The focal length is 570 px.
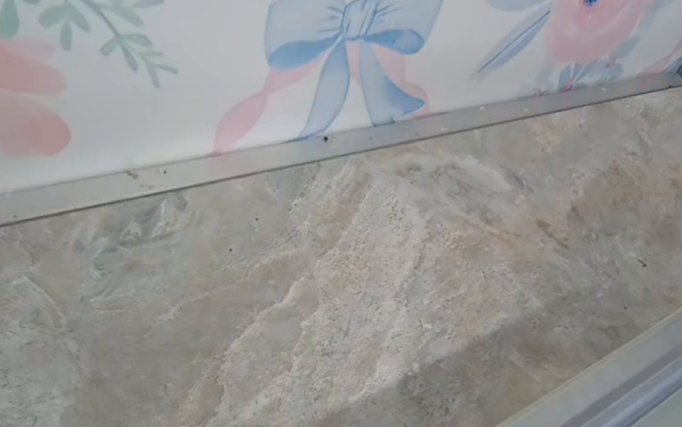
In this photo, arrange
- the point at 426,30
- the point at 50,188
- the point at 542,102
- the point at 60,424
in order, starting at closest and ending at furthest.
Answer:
the point at 60,424 → the point at 50,188 → the point at 426,30 → the point at 542,102

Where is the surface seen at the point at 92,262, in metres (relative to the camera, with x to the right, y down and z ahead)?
(-0.134, 0.026, 0.307)

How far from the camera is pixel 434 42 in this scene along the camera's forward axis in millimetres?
453

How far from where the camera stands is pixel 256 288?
0.322 m

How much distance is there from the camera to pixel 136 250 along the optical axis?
1.047ft

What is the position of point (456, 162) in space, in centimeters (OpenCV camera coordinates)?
(9.0, -3.6, 44.3)

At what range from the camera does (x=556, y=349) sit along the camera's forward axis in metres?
0.348

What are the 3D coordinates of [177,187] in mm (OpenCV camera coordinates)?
(-102, -14, 358)

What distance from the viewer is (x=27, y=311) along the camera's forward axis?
0.920 ft

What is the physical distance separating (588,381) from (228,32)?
0.271m

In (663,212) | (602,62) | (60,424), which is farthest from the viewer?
(602,62)

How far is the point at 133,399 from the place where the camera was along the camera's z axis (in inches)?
10.41

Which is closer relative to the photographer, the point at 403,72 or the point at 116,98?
the point at 116,98

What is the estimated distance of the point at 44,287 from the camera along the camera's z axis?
0.291m

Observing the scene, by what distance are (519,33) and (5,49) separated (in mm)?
390

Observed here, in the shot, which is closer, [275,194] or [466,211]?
[275,194]

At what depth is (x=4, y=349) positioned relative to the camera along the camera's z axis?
0.266m

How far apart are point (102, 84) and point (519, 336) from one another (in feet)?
0.935

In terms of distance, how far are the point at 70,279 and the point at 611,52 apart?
555 mm

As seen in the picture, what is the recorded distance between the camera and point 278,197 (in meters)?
0.371

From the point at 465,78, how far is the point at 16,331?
1.264 feet

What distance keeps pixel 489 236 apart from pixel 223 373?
210 mm

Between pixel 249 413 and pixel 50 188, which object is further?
pixel 50 188
